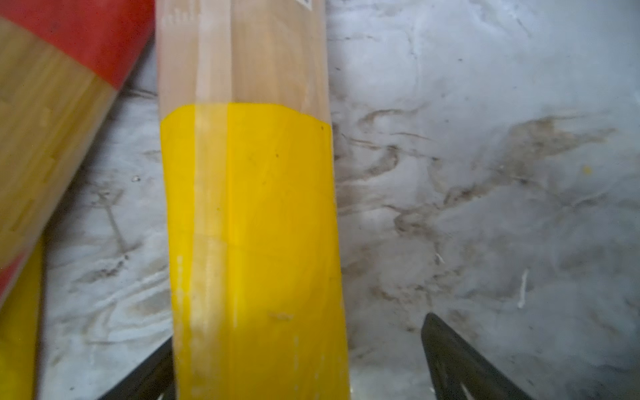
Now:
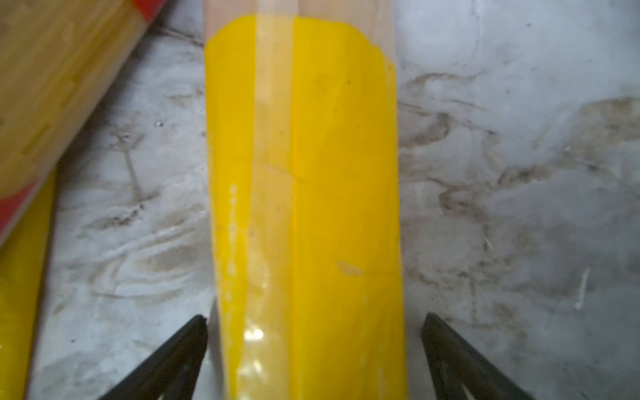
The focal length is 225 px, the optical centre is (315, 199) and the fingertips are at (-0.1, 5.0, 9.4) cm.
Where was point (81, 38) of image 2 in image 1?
[56, 119]
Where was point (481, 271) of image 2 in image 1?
[435, 283]
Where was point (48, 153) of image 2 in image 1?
[34, 224]
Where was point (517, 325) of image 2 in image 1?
[469, 328]
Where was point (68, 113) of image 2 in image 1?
[50, 186]
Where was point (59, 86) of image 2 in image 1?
[40, 165]
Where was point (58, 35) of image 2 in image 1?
[35, 122]
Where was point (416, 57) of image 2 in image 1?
[364, 97]
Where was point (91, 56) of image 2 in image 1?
[69, 131]
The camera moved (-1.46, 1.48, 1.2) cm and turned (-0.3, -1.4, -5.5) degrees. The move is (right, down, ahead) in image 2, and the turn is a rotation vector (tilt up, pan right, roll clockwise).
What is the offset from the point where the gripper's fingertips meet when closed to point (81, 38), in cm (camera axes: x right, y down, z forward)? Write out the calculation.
Same point in image 1: (56, 119)
Lens distortion: small
With the camera's turn undone = (56, 119) rotated by (0.3, 1.4, 5.5) degrees = (76, 96)
Parallax in y = 96 - 38 = 58 px
Pixels from centre = 96 - 199 = -103 px
Depth = (focal length * move down - pixels from centre * move ahead) / parallax = (225 * 1.48 - (-103) * 1.2) / 58 = (333 - (-123.6)) / 58 = 456.6 / 58 = 7.9 cm
Right of the camera ~ -8.2 cm
Down from the camera ~ -5.3 cm
Offset = (right, down, depth) - fingertips = (-8.2, -5.3, 7.9) - (-0.1, 5.0, 9.4) = (-8.1, -10.3, -1.5) cm
Between the fingers? no
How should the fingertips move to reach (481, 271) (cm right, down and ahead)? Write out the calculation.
Same point in image 1: (435, 283)
Lens distortion: small
With the camera's turn undone = (435, 283) rotated by (0.3, 1.4, 5.5) degrees = (433, 294)
Parallax in x = 433 - 481 = -48 px
Pixels from centre = 433 - 315 = 118 px
Depth = (focal length * move right - pixels from centre * move ahead) / parallax = (225 * (-1.46) - 118 * 1.2) / (-48) = (-328.5 - 141.6) / (-48) = -470.1 / (-48) = 9.8 cm
Right of the camera ~ 7.3 cm
Down from the camera ~ 3.0 cm
Offset = (right, down, depth) - fingertips = (7.3, 3.0, 9.8) - (-0.1, 5.0, 9.4) = (7.4, -2.0, 0.4) cm
Between the fingers? no
